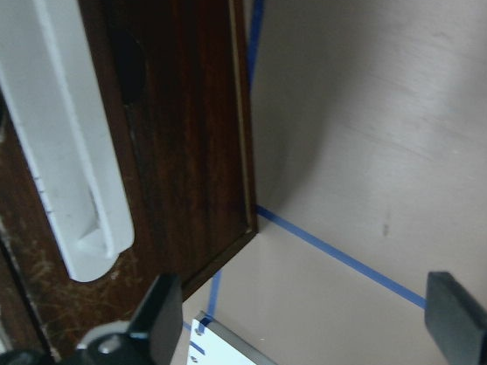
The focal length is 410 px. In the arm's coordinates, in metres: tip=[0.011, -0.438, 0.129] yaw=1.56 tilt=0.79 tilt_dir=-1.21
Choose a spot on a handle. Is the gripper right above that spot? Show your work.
Handle: at (64, 131)
Spot straight below the gripper: (459, 162)
Error right in the image ≈ -0.103 m
Error up in the image ≈ 0.048 m
Image right, in the arm's axes = (cos(yaw), sin(yaw)) = (cos(1.56), sin(1.56)) = (0.011, 1.000)
Image up, in the arm's axes = (-sin(yaw), cos(yaw)) = (-1.000, 0.011)
Move = error right × image right + error up × image up = -0.103 × (0.011, 1.000) + 0.048 × (-1.000, 0.011) = (-0.049, -0.102) m
Target = tip + move = (0.011, -0.438) + (-0.049, -0.102) = (-0.038, -0.540) m
Length of the move = √((-0.049)² + (-0.102)²) = 0.113 m
Lined up (within 0.02 m)? 0.113 ≥ 0.02, so no
